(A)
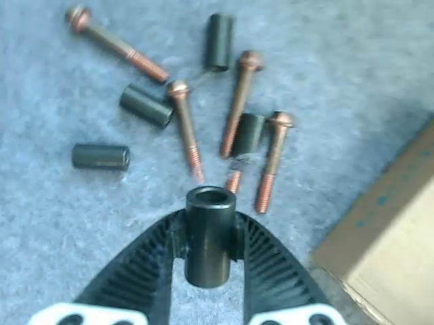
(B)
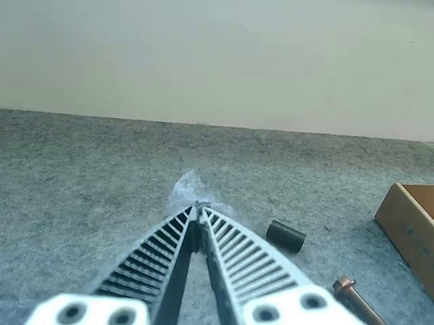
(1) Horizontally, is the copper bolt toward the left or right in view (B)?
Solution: right
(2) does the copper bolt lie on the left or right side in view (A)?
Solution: left
